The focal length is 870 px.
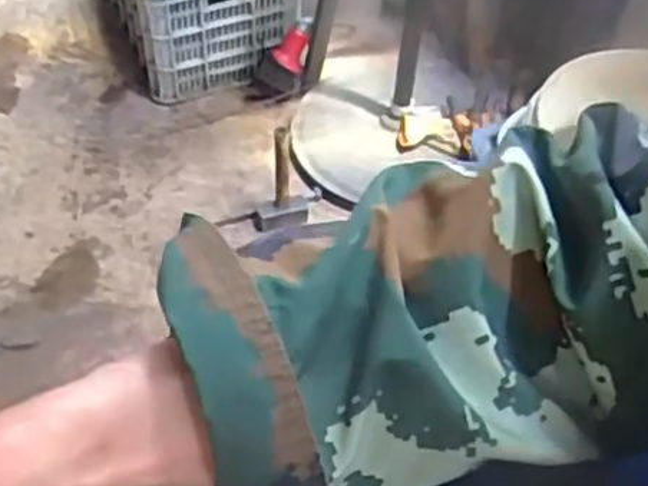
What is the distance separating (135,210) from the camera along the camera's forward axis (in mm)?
1824

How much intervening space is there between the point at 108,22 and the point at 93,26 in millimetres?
39

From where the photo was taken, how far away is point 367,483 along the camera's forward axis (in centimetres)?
31.6

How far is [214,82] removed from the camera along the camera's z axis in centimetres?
207.9

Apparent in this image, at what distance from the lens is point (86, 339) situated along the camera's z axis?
60.89 inches

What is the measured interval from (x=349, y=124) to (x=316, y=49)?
0.26 m

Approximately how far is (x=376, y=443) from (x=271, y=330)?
0.210 feet

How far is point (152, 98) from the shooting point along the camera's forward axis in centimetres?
212.4

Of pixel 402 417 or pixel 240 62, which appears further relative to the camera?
pixel 240 62

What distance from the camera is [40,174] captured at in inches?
75.05

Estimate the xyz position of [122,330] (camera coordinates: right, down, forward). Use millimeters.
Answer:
(-374, 162, 1576)

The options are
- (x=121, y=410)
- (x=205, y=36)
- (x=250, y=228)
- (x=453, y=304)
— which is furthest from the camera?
(x=205, y=36)

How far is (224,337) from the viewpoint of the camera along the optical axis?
0.28 metres

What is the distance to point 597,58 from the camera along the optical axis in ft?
2.25

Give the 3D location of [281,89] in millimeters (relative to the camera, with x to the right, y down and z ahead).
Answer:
(-102, -354, 2072)

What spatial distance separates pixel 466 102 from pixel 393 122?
183 millimetres

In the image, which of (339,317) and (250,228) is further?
(250,228)

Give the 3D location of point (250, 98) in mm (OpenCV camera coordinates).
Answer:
(-174, -333, 2049)

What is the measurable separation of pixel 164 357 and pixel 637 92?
0.55 metres

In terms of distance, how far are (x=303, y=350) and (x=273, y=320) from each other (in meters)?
0.01

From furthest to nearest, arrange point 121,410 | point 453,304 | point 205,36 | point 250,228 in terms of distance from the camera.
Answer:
1. point 205,36
2. point 250,228
3. point 453,304
4. point 121,410

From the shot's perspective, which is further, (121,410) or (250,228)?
(250,228)

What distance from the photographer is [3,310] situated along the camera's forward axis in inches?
61.91
